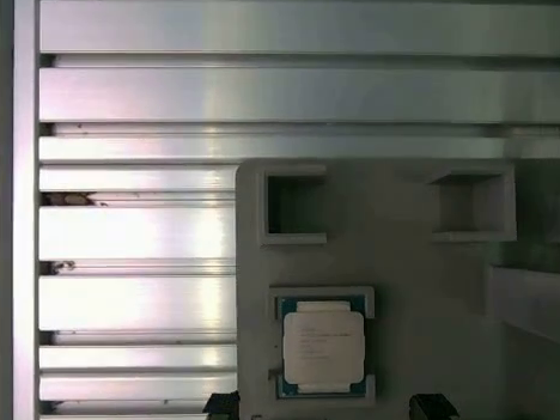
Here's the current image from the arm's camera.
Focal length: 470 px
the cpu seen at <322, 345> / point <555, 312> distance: 4.4 inches
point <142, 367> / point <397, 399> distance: 5.8 inches
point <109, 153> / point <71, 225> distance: 1.8 inches
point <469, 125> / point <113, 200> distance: 8.4 inches
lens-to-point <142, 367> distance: 10.6 inches
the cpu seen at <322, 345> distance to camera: 9.7 inches
